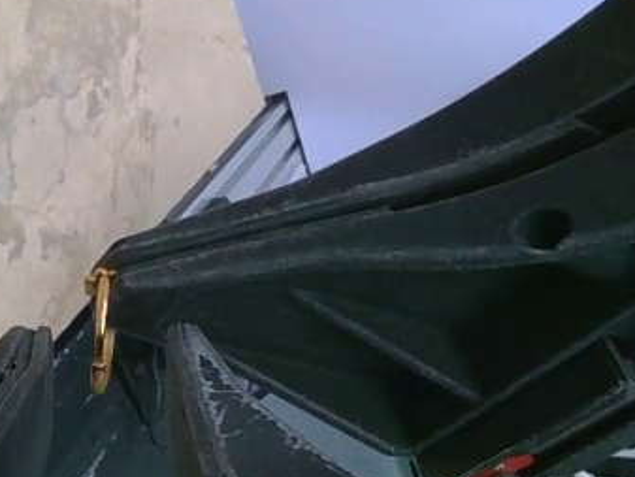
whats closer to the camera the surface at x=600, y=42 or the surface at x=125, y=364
The surface at x=600, y=42
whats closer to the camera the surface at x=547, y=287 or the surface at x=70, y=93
The surface at x=547, y=287
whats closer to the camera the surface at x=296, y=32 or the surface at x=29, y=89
The surface at x=29, y=89
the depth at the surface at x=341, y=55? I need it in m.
0.757 m
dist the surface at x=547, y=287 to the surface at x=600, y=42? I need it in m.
0.047 m
